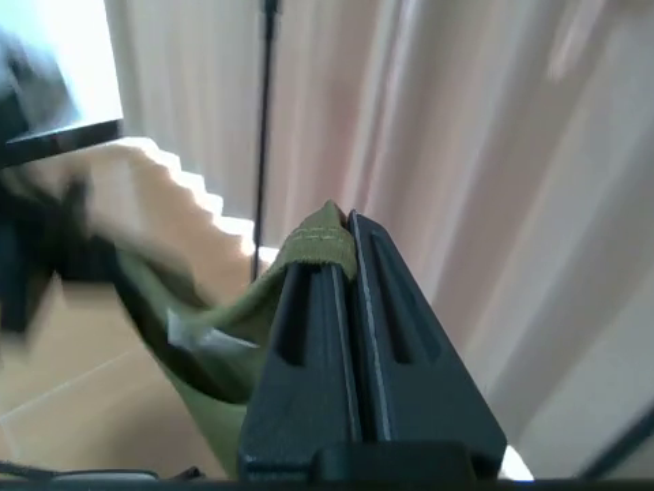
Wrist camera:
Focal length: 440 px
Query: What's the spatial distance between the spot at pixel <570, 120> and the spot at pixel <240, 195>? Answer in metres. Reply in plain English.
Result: Around 0.898 meters.
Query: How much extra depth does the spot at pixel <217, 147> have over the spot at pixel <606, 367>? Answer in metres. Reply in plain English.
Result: The spot at pixel <217, 147> is farther by 0.514 meters.
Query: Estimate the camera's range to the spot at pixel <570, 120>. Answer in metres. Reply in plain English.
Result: The camera is 0.588 meters from the spot at pixel <570, 120>.
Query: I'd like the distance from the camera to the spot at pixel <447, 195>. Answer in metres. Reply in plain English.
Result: 0.787 meters or so.
